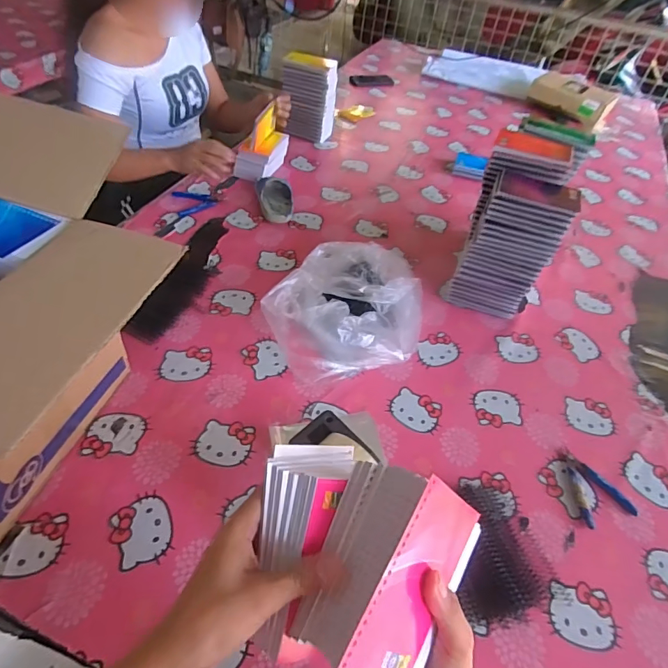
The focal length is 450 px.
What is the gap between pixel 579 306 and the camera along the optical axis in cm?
99.1

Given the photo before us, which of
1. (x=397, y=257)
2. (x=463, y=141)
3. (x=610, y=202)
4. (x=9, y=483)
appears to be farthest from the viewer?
(x=463, y=141)

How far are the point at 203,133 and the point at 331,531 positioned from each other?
1363 millimetres

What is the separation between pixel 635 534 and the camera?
2.100 ft

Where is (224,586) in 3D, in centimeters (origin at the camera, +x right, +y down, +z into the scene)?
(-7.2, 16.6, 29.7)

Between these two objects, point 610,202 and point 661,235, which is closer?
point 661,235

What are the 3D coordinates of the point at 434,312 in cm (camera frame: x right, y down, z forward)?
(20.3, -4.5, 91.9)

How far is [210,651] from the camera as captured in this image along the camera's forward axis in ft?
0.916

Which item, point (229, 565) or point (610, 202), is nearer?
point (229, 565)

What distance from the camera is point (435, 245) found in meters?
1.073

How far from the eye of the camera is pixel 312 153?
1.385m

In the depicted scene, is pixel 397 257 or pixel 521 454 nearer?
pixel 521 454

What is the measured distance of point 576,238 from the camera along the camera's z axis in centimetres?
117.9

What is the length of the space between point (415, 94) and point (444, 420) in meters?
1.576

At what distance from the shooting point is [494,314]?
92.8cm

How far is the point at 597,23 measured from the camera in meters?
2.061

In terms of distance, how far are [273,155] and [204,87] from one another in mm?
316

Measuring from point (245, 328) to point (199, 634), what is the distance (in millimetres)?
590

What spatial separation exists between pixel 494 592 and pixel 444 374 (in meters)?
0.356

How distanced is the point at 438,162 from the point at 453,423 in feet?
3.114

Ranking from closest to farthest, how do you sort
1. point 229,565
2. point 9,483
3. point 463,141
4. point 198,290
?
point 229,565 < point 9,483 < point 198,290 < point 463,141

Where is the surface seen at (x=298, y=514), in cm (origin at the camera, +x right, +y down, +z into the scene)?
(-2.6, 13.2, 33.2)

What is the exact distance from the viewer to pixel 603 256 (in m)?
1.156
